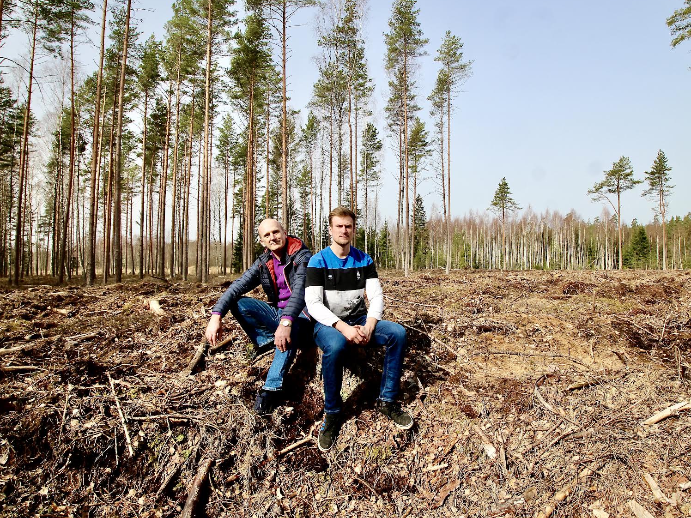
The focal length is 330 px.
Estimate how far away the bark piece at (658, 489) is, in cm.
239.5
